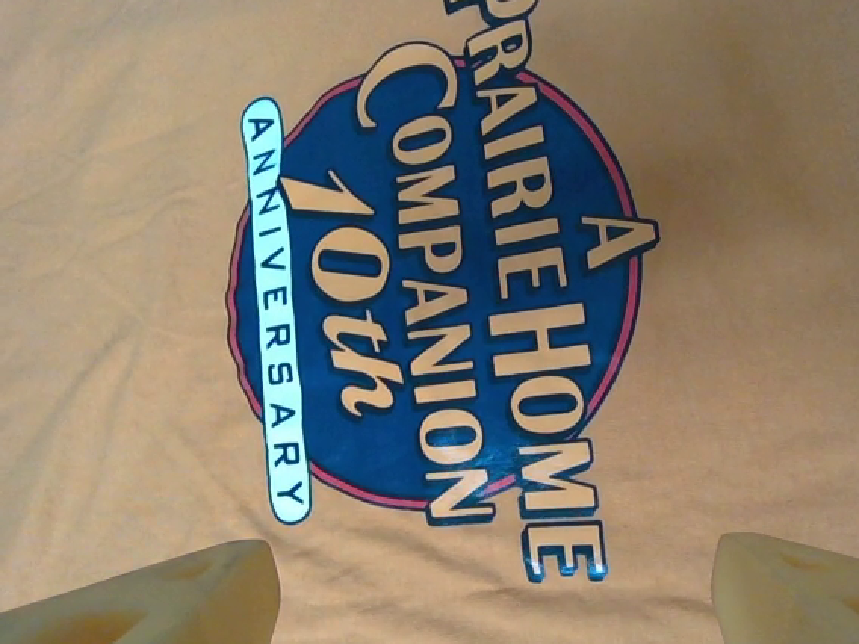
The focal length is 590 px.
> Given the gripper's current pointing direction, how far ahead of the fingertips is the logo? No need to be exact.
0.13 m more.
> Is the target, the logo, left or right of where the fingers are?
I'd say left.
